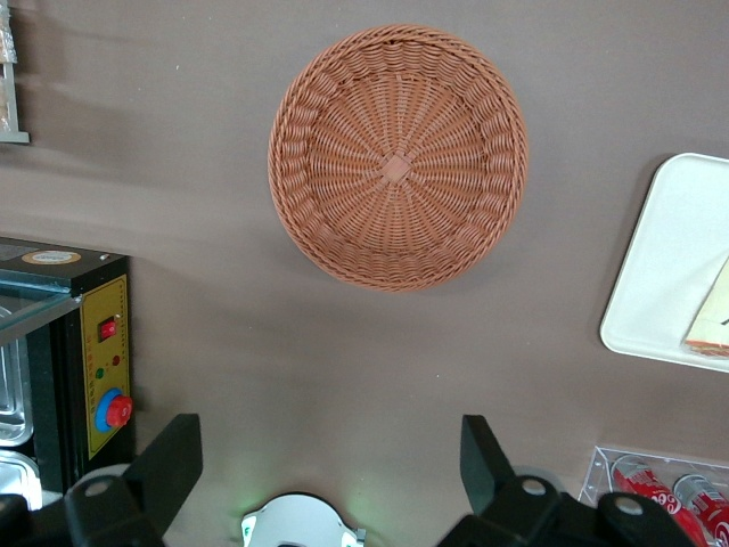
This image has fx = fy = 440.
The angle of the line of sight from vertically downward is 17°.
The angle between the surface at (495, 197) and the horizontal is 57°.
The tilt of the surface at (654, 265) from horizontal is 0°.
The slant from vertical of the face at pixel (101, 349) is 1°.
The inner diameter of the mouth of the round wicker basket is 26.7 cm.
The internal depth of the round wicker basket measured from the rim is 4.5 cm.
